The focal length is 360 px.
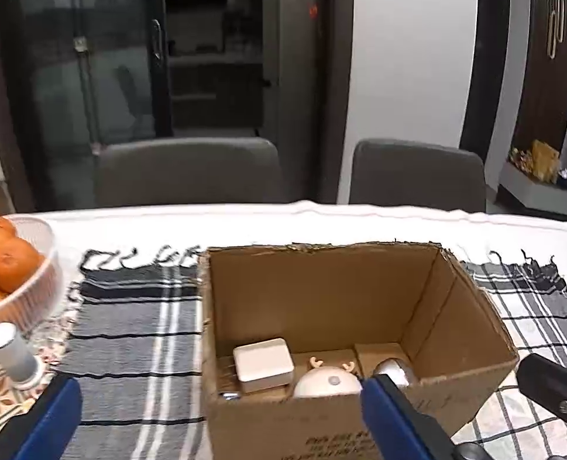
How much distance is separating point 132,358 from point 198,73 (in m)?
3.041

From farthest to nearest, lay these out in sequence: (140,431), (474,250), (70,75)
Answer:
(70,75) → (474,250) → (140,431)

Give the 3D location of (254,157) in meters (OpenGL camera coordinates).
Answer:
(-0.053, 0.139, -0.678)

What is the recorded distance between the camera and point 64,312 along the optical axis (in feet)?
1.332

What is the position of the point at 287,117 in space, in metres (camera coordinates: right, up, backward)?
(0.032, 0.537, -1.658)

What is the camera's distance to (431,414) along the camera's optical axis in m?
0.227

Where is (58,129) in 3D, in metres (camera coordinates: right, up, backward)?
(-1.009, 0.506, -1.387)

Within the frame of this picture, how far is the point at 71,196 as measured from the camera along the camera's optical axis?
1581 mm

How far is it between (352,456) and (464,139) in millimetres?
3474

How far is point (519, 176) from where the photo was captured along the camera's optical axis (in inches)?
90.96

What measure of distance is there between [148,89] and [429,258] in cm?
141.0

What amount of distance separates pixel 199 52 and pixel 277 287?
9.945 feet

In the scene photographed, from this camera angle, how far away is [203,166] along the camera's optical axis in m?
0.673

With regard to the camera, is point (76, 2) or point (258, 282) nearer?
point (258, 282)

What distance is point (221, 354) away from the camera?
36.5 cm

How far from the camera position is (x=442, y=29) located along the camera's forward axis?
4.158 ft

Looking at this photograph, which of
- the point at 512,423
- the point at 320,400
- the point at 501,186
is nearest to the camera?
the point at 320,400

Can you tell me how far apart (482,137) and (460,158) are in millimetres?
2527

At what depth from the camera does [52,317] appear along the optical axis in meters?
0.396

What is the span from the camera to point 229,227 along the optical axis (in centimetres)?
61.4

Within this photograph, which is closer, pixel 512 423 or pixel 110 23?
pixel 512 423

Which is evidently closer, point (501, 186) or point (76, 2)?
point (76, 2)

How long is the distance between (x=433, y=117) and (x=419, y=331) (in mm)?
1398
